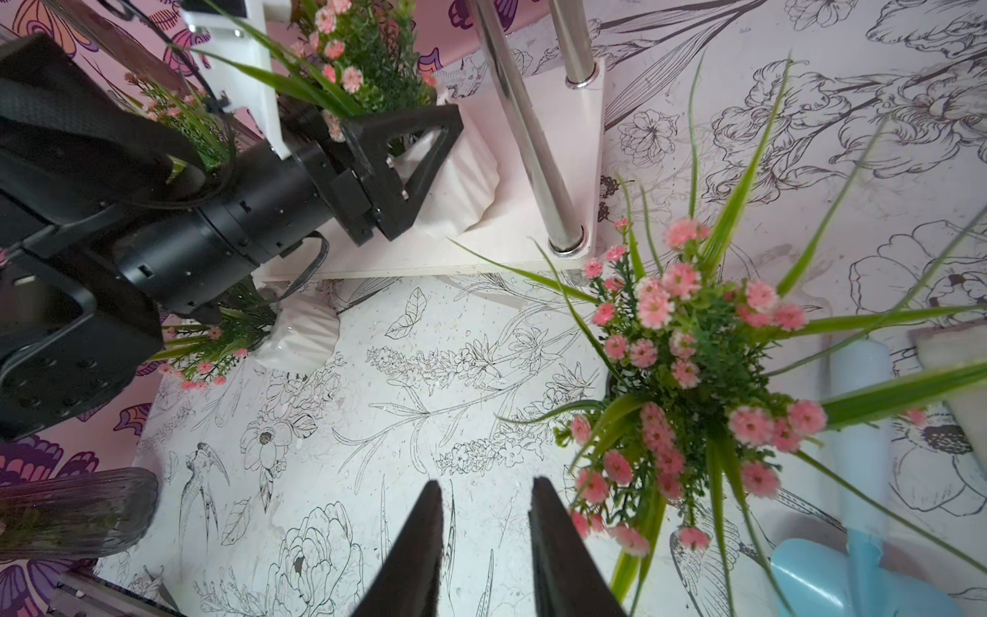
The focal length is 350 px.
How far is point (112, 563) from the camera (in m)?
0.50
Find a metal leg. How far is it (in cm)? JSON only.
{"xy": [567, 234], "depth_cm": 25.2}
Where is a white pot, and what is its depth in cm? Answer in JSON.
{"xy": [299, 345], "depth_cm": 40.6}
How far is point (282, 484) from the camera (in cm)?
41.0
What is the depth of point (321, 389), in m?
0.43
